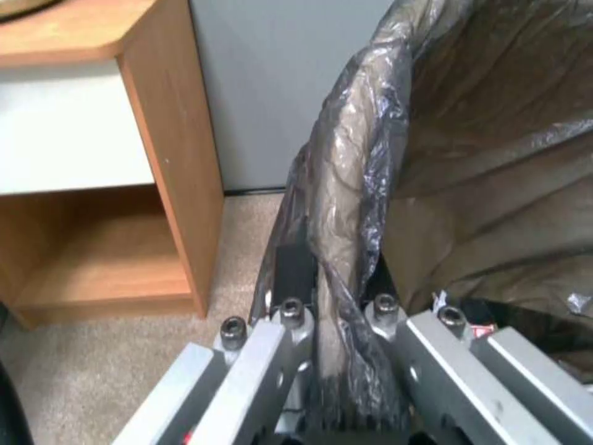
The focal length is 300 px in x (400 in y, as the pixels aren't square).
[request] the depth at the spot at pixel [72, 156]? (Unit: inches)
[reply] around 17.0 inches
[request] From this vantage point, how far off is the spot at pixel [144, 107]? (Unit: inches)
[reply] around 16.4 inches
[request] the spot at pixel [168, 94] or the spot at pixel [193, 194] nearer to camera
[reply] the spot at pixel [168, 94]
[request] Distance of the spot at pixel [16, 68] from the lens? (Unit: inches)
[reply] around 14.2 inches
[request] does the camera sit more than 13 inches from the spot at pixel [39, 368]
Yes or no?
[reply] yes
